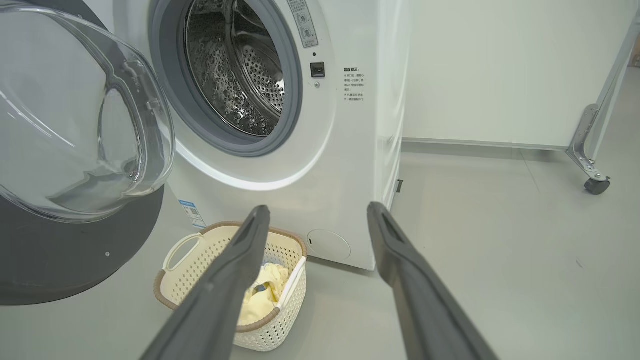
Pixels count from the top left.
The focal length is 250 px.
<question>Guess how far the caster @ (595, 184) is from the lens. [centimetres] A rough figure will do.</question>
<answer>Along the camera's viewing axis, the caster @ (595, 184) is 74 centimetres out.</answer>
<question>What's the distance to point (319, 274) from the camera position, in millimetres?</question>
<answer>Along the camera's viewing axis, point (319, 274) is 631 millimetres out.</answer>
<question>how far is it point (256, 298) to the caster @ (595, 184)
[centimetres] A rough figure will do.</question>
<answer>The direct distance between point (256, 298) and the caster @ (595, 184) works out to 104 centimetres.</answer>
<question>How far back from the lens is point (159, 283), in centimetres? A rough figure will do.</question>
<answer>In camera coordinates, point (159, 283) has a depth of 49 centimetres.</answer>
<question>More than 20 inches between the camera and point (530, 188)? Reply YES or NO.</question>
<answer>YES</answer>
